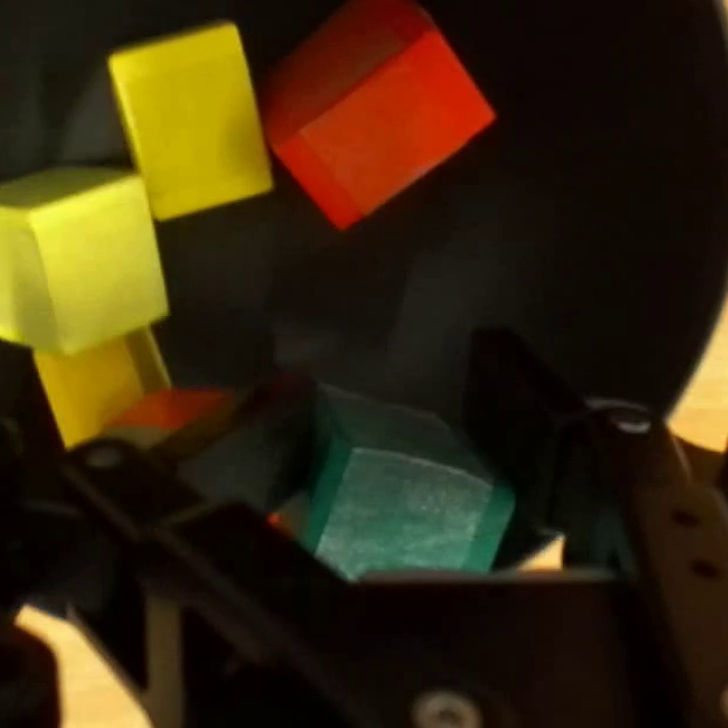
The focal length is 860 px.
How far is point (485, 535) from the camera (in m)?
0.152
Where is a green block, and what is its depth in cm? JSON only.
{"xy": [410, 513], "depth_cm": 15.0}
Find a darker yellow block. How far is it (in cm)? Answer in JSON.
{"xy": [193, 125], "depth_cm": 18.9}
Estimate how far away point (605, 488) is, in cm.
10.9
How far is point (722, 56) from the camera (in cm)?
16.3
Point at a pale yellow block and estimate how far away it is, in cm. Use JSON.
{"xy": [101, 265], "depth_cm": 18.1}
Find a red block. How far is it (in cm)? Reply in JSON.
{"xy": [382, 118], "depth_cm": 18.4}
